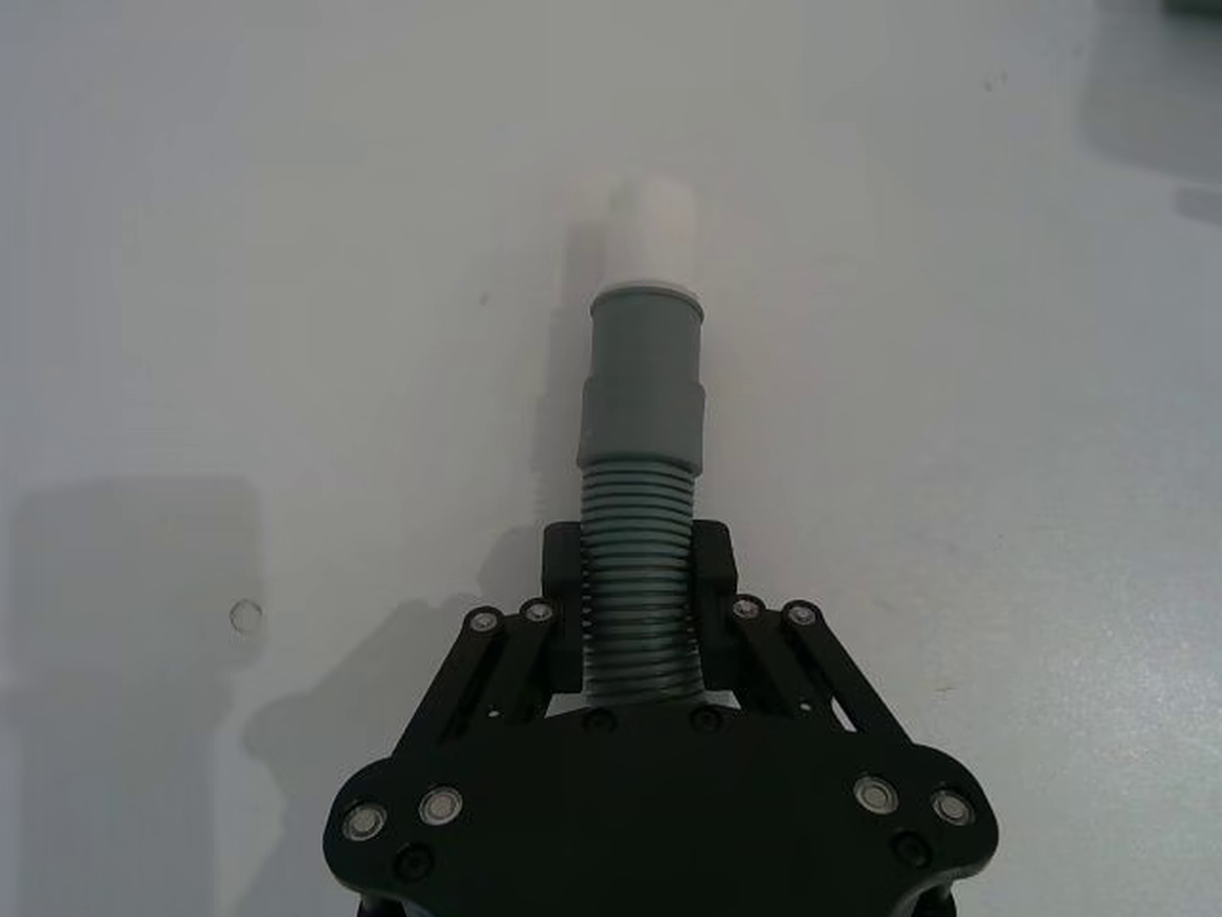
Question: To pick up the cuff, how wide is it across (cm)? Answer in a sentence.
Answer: The width across the cuff works out to 2.3 centimeters.

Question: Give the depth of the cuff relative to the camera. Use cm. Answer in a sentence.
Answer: The cuff sits 15.5 centimeters from the camera.

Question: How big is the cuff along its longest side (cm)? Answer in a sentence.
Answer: The actual length of the cuff is close to 3.4 centimeters.

